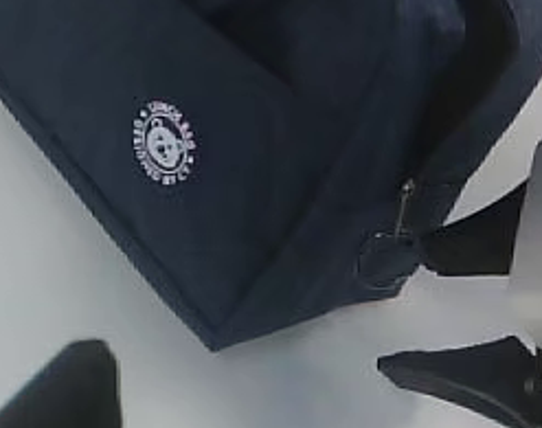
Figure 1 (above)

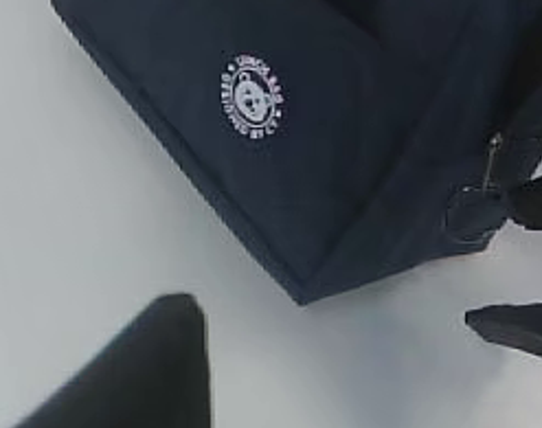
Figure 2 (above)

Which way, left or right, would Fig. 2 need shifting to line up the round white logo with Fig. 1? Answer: left
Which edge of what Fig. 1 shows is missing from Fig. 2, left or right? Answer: right
